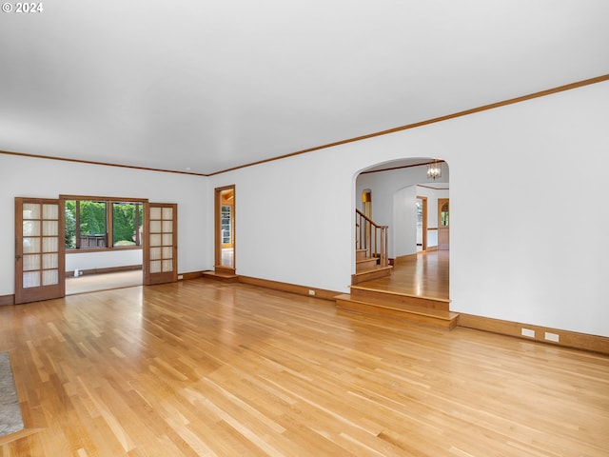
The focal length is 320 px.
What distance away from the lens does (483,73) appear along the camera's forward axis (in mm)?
3203

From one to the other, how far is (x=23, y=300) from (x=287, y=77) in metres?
6.65

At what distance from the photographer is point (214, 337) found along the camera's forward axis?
4.03m

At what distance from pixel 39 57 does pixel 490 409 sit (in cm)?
469

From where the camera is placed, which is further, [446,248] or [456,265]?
[446,248]

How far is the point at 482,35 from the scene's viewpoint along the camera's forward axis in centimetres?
254

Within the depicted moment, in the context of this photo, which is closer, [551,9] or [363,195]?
[551,9]

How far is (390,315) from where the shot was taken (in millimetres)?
4812

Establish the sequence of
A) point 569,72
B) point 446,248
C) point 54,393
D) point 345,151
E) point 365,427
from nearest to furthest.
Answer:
point 365,427 → point 54,393 → point 569,72 → point 345,151 → point 446,248

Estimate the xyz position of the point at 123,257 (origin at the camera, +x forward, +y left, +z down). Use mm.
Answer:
(10320, 5925, 949)

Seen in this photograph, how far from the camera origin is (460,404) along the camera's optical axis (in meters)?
2.48

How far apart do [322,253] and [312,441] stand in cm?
421

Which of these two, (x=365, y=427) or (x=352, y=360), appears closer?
(x=365, y=427)

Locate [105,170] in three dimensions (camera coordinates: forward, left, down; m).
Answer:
(7.29, 4.60, -1.33)

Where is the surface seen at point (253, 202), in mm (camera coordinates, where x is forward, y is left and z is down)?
(7656, 1234, -635)

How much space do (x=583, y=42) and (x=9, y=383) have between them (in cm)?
586

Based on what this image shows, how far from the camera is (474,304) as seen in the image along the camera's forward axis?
4242 millimetres

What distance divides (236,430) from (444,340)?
273 centimetres

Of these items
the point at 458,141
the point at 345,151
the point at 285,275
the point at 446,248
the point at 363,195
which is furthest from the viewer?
the point at 446,248

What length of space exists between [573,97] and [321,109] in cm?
283

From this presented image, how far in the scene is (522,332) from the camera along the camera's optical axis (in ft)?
12.5

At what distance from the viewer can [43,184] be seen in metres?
6.42

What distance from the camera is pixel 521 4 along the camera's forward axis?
219cm
